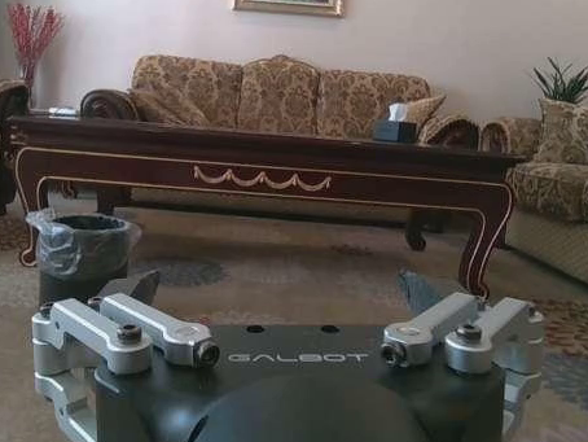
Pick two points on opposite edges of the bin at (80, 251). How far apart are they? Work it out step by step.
True size: about 23.1 cm
Endpoints: (37, 258), (134, 244)
Apparent size = sqrt((134 - 37)^2 + (258 - 244)^2) = 98 px
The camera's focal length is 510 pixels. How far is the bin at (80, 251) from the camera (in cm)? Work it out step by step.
Distance from the camera = focal length * true size / apparent size = 510 * 23.1 / 98 = 120.2 cm
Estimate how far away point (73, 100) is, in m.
3.76
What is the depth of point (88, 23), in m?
3.77
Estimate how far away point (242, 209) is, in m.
2.91
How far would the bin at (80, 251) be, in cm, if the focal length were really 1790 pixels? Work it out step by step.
Distance from the camera = focal length * true size / apparent size = 1790 * 23.1 / 98 = 421.9 cm
